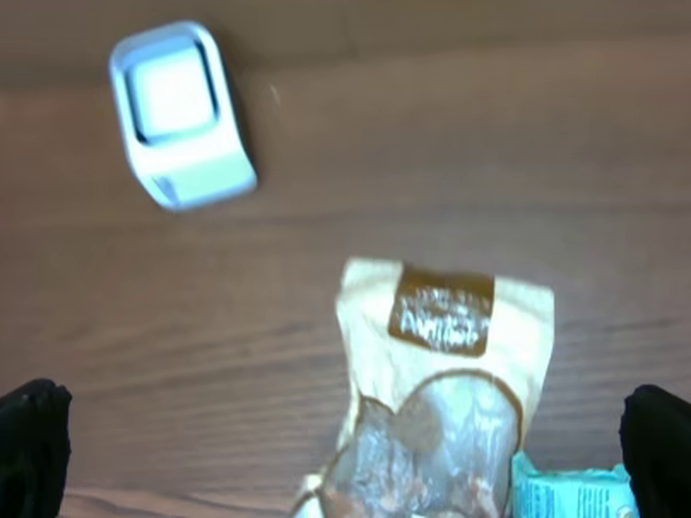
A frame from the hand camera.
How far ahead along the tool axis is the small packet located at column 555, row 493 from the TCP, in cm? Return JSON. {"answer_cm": 15.5}
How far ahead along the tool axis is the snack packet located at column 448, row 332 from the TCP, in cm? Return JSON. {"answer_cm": 24.8}
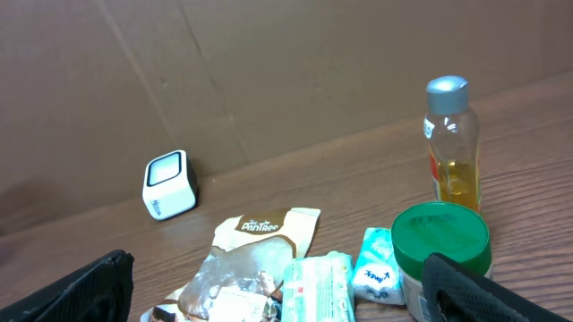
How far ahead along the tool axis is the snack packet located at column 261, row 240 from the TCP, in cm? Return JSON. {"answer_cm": 22.5}
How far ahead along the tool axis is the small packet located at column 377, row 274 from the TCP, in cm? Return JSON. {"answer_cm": 12.5}
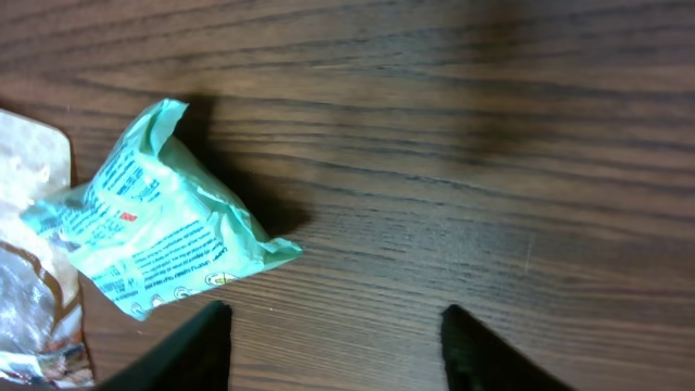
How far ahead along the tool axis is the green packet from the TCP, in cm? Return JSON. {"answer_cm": 4.3}
